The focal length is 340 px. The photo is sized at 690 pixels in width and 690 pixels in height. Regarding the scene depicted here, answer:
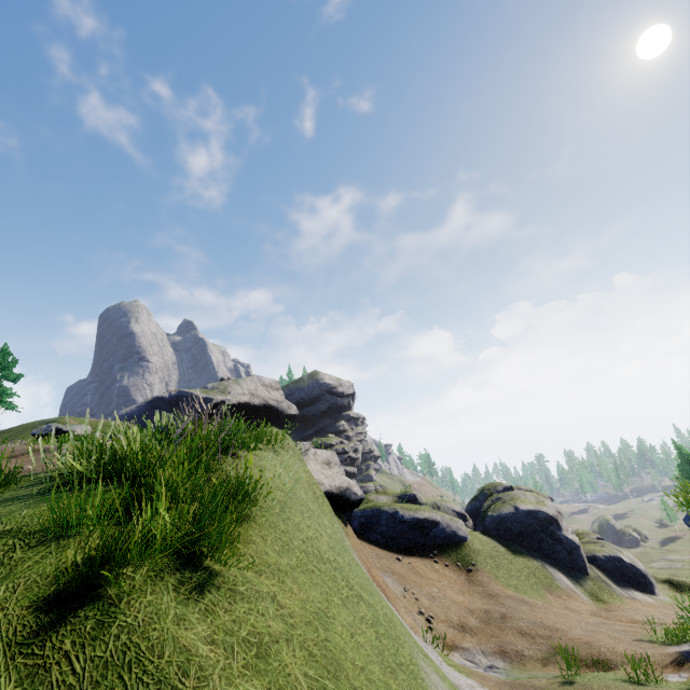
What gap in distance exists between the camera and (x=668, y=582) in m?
24.4

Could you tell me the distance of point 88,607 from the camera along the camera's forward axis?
2791mm

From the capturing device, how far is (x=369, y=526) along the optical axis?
2009 centimetres

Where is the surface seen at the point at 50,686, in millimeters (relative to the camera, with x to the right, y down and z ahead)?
(-1973, 2283, 2309)

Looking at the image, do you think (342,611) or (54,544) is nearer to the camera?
(54,544)

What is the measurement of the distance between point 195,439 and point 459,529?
63.2 feet

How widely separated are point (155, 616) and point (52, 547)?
1.23 metres

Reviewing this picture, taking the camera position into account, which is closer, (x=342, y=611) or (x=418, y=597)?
(x=342, y=611)

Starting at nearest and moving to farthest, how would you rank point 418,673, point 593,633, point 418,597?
point 418,673
point 593,633
point 418,597

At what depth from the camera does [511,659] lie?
37.1ft

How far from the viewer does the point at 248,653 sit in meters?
3.05

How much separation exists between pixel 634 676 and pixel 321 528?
9152 millimetres

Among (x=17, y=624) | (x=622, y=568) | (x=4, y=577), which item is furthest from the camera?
(x=622, y=568)

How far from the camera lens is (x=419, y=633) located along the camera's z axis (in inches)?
469

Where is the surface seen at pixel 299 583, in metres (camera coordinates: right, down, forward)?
(-0.60, 3.13, 4.52)

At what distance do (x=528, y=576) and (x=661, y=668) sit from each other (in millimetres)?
10114

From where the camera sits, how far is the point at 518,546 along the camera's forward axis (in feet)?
68.4

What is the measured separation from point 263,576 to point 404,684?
245cm

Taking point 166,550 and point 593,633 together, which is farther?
point 593,633

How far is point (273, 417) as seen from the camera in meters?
59.6

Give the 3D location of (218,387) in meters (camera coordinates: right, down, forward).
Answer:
(-20.41, 6.86, 55.59)

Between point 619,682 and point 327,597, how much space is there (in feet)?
28.1

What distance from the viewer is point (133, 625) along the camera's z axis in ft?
9.12
